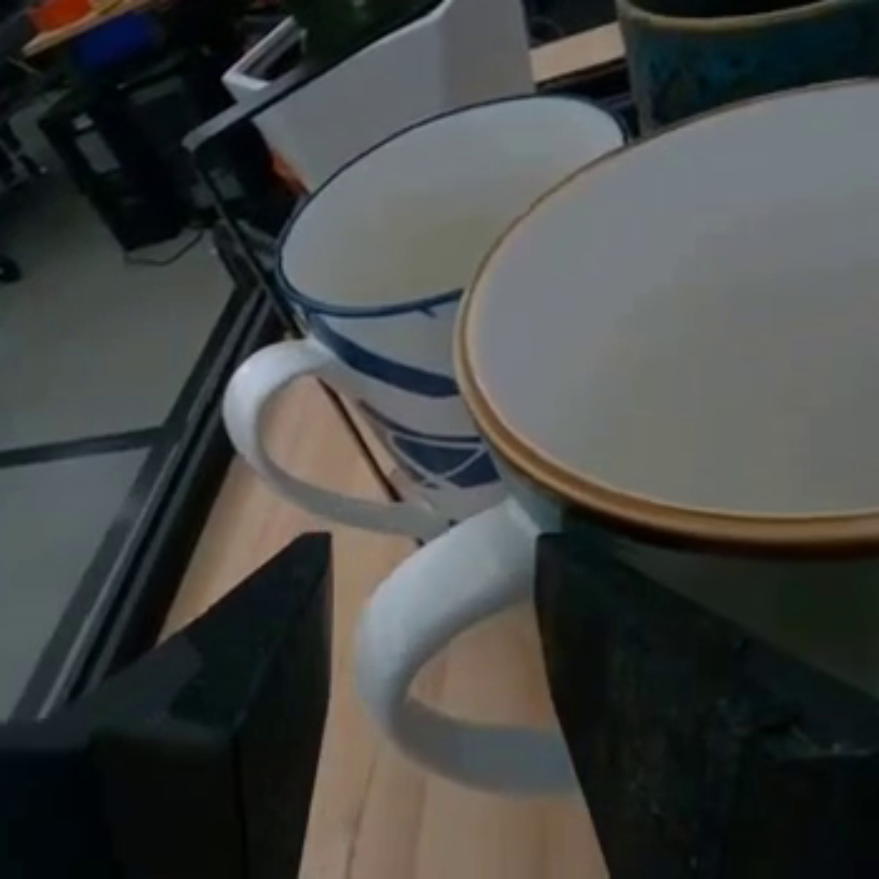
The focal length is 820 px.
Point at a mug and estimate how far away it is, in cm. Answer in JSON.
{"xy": [388, 237], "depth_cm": 19.2}
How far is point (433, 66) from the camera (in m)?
0.33
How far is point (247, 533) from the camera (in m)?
0.36
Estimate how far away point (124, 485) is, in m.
2.04
